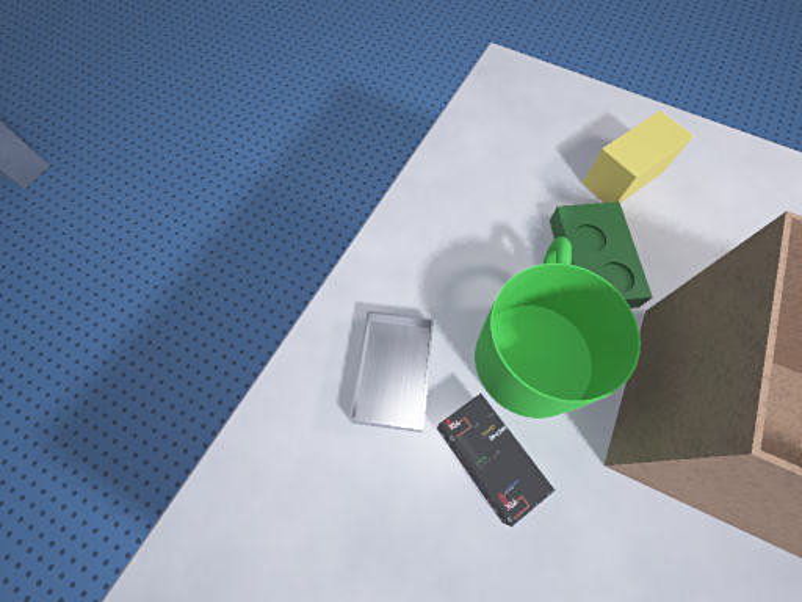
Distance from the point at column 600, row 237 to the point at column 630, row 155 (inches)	2.8
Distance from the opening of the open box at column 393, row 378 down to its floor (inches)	0.7
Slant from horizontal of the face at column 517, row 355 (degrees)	0
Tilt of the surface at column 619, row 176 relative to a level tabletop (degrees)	89
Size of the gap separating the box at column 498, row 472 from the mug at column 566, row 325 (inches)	0.4
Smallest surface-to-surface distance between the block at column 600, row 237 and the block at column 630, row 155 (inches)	0.3
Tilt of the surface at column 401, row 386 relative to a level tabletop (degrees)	0
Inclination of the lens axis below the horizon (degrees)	67
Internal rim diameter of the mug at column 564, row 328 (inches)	3.5
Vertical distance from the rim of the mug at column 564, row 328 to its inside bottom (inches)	2.7
